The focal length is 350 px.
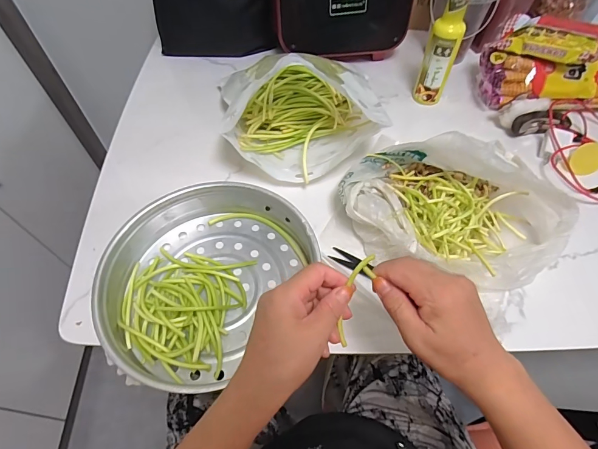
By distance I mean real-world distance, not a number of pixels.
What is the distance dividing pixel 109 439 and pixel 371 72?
1250 mm

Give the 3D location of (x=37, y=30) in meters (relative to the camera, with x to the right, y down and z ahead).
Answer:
(-0.681, -0.506, 0.923)

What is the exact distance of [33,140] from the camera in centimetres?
92.3

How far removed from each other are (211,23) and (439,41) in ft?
1.399

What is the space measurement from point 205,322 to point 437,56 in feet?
1.826

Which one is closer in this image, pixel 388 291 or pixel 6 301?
pixel 388 291

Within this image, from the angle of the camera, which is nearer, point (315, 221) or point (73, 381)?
point (315, 221)

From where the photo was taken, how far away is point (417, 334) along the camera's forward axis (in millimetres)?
274

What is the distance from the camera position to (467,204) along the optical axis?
0.481 metres

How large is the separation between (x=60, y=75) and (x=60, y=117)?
11.7 cm

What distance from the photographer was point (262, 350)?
0.867 feet

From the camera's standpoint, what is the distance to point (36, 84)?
3.112ft

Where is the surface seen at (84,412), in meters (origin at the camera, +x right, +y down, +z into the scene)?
(-0.644, 0.565, 1.063)

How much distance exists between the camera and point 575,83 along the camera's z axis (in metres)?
0.621

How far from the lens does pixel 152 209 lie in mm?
468

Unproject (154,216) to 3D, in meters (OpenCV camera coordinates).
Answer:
(-0.194, -0.010, 0.476)

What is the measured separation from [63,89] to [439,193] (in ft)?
3.619

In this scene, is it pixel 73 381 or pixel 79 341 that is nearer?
pixel 79 341

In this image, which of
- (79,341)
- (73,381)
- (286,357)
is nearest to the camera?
(286,357)

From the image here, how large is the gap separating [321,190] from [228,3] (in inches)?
16.43

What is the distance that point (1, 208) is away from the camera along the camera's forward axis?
2.623ft

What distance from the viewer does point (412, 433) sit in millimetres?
498

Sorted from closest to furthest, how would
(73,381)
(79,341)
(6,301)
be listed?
1. (79,341)
2. (6,301)
3. (73,381)
